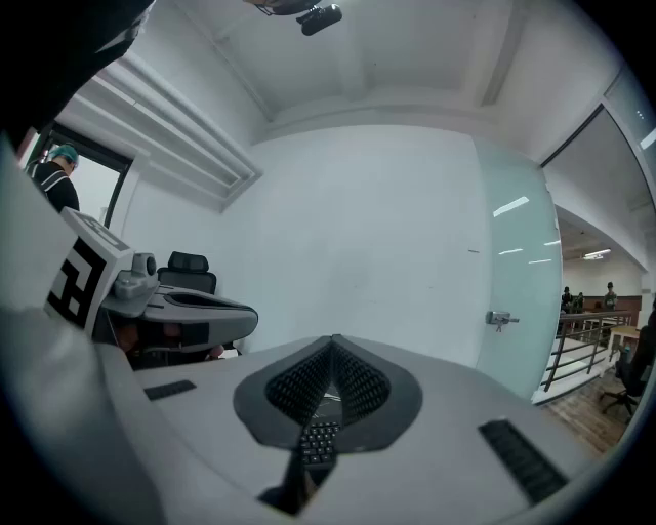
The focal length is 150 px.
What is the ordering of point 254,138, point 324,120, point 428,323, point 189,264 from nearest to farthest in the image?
point 428,323 → point 189,264 → point 324,120 → point 254,138

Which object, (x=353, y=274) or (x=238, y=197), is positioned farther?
(x=238, y=197)

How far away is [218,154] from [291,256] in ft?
3.875

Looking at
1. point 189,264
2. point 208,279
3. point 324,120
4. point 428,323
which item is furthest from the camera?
point 324,120

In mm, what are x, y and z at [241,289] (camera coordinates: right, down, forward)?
(-804, 259, 1256)

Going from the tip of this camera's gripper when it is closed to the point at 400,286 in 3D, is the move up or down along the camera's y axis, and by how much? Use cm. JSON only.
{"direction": "down", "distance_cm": 11.3}

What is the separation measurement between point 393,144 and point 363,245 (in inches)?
35.91

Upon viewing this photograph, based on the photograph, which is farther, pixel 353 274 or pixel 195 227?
pixel 195 227

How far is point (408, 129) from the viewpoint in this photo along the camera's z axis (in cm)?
103.5

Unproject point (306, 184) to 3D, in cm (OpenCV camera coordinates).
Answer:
(-20.6, -64.1, 121.0)

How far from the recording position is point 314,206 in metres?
1.163

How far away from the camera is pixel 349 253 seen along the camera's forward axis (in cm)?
105.1

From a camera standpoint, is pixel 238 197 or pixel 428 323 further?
pixel 238 197

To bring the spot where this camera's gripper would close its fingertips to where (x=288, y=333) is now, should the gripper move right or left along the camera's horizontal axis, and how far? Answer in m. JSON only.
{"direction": "left", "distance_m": 0.320}

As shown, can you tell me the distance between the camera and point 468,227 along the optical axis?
0.840m

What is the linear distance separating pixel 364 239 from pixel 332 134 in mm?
1087

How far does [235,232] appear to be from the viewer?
1.365m

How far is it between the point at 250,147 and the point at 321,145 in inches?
38.97

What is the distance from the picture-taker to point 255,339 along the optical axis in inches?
45.50

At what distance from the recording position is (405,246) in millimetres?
957

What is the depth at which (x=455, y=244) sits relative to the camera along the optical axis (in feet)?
2.822

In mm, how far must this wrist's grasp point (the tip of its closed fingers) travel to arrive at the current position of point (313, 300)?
1003

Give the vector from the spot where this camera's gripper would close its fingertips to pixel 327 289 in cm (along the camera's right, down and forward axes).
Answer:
(-2.1, 14.8, 95.3)

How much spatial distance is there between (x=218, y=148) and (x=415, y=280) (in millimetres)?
1867

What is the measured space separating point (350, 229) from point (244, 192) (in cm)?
119.6

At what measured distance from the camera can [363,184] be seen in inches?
42.61

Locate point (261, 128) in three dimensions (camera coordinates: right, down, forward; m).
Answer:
(-0.933, -1.768, 1.599)
